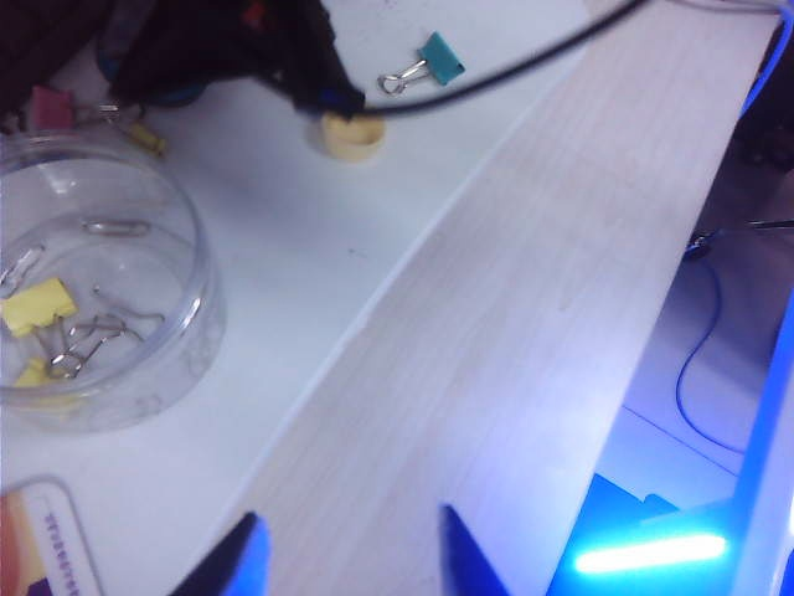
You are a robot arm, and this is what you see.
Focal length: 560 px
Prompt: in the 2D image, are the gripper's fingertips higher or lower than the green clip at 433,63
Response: lower

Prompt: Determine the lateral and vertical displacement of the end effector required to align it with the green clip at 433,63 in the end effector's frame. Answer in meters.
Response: 0.021 right / 0.041 up

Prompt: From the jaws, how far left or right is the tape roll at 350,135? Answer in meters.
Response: 0.023 left

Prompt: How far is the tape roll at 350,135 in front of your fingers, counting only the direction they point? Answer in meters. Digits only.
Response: 0.238

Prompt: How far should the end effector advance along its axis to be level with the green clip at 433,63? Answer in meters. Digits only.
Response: 0.283

